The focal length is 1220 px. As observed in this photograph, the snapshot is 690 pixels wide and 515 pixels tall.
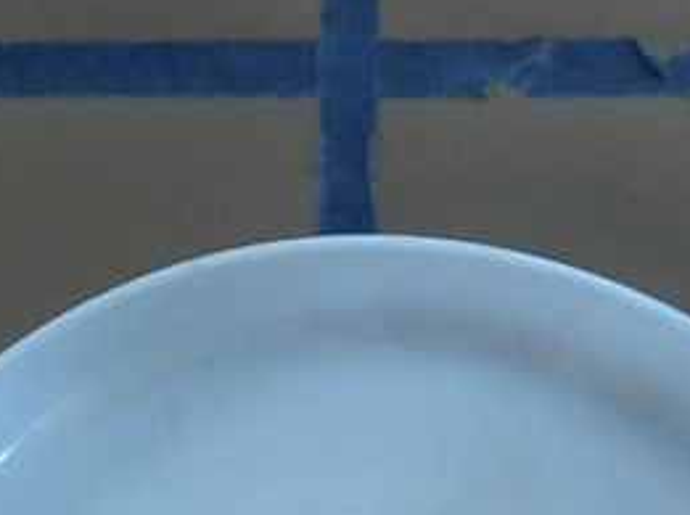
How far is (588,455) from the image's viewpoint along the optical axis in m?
0.191

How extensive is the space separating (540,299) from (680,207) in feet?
0.105

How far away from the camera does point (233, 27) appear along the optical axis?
205 mm

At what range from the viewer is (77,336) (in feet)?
0.601

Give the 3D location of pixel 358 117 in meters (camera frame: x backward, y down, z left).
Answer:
(-0.202, -0.023, -0.002)

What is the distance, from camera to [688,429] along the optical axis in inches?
7.39

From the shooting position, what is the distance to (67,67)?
8.12 inches

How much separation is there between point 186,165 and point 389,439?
56 mm

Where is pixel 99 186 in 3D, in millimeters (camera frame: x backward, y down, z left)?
(-204, -12, 41)

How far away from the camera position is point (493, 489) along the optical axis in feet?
0.632

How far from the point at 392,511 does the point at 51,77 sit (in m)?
0.092

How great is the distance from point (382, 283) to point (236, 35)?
2.05 inches

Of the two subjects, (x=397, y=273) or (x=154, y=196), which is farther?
(x=154, y=196)

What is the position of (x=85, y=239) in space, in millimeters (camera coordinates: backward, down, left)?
(-204, -3, 44)

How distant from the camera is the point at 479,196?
0.200 m

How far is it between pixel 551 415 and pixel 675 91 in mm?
56

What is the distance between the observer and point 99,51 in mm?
206

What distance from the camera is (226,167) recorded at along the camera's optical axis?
20.3cm

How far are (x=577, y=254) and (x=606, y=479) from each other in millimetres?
35
